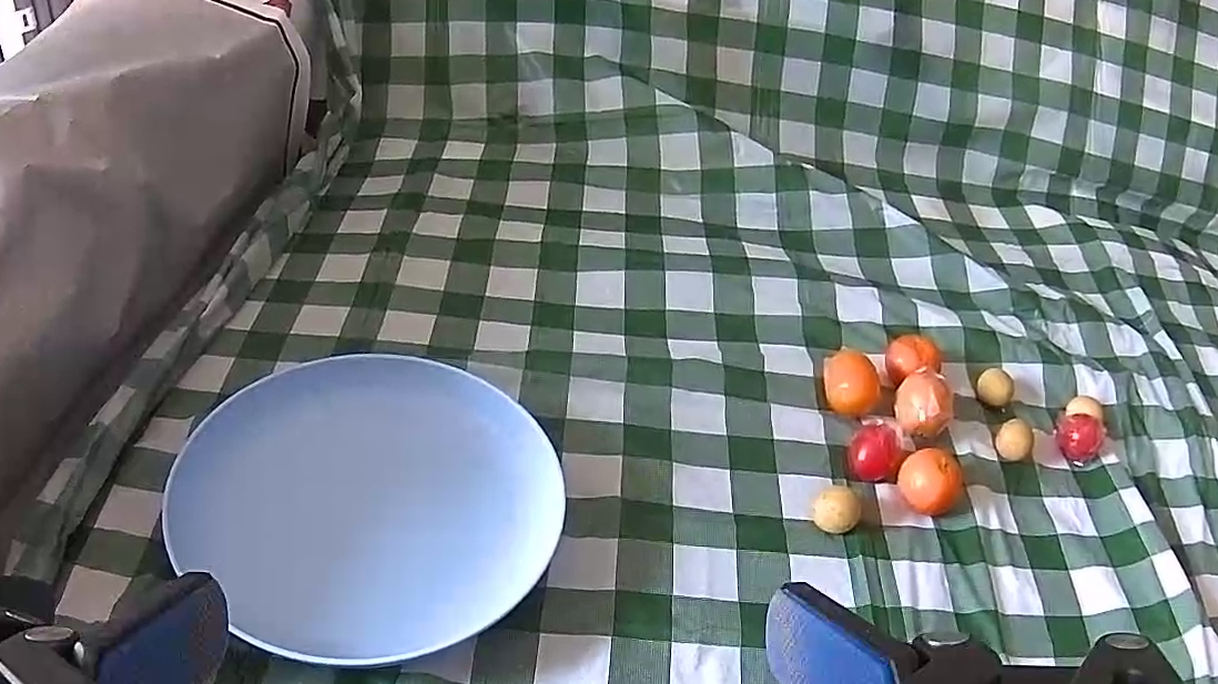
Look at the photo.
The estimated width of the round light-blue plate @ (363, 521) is 19.6 centimeters.
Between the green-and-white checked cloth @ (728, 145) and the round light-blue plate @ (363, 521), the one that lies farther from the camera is the green-and-white checked cloth.
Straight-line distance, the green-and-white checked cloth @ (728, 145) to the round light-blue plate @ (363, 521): 43.5 centimeters.
